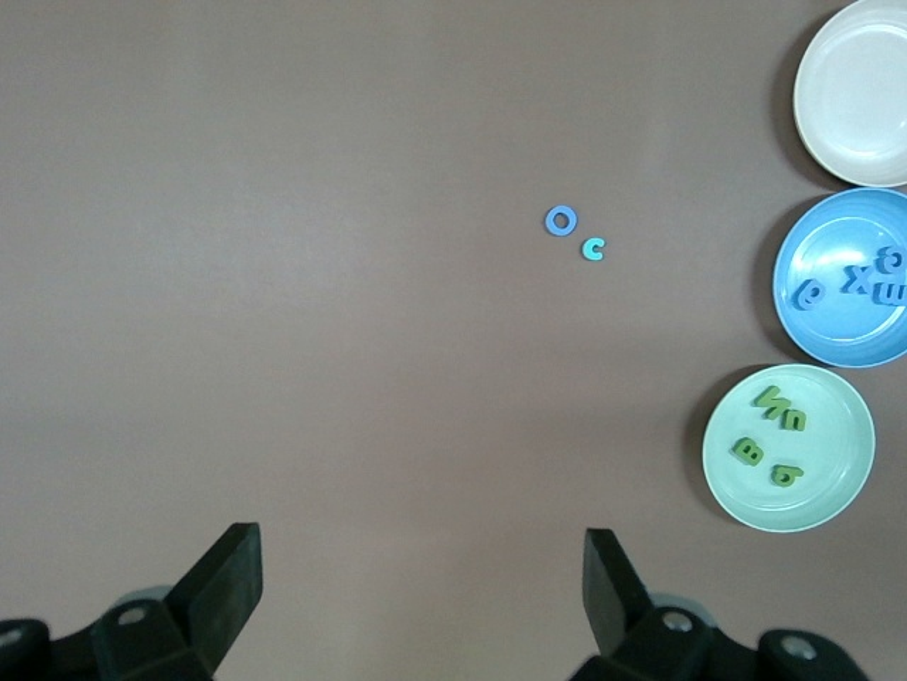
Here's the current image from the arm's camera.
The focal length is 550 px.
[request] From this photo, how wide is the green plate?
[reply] Around 19.4 cm
